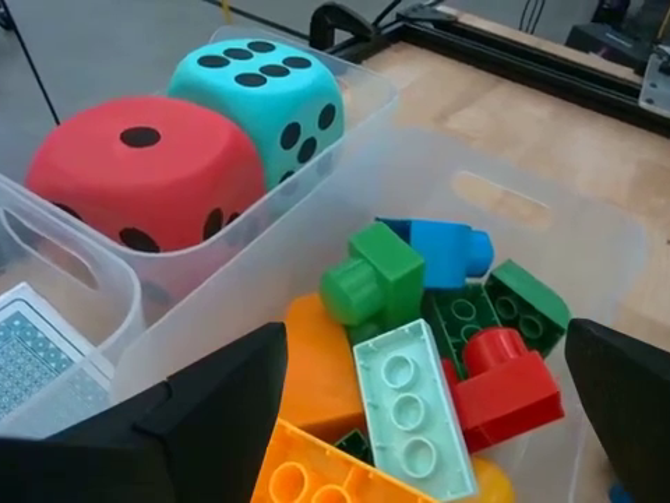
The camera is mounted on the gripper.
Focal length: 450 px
(1) Depth check: which is nearer the camera, the red die at <141, 176> or the cyan die at <260, 91>? Reply in plain English.
Solution: The red die is closest.
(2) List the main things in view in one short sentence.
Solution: There are two large foam dice, colourful toy building blocks, a patterned playing card, clear plastic bins and a wooden table.
(3) Say how far the cyan die at <260, 91> is from the red die at <141, 176>. Reply in plain English.
Solution: Estimated: 8.3 cm.
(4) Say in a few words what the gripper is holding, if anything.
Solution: Nothing
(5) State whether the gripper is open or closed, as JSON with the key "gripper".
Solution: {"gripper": "open"}
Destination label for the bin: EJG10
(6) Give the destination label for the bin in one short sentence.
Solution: The destination label for the bin is EJG10.
(7) Please report the distance between the lens and pixel <559, 229>. Reply in plain English.
Solution: Looks like 31.9 cm.
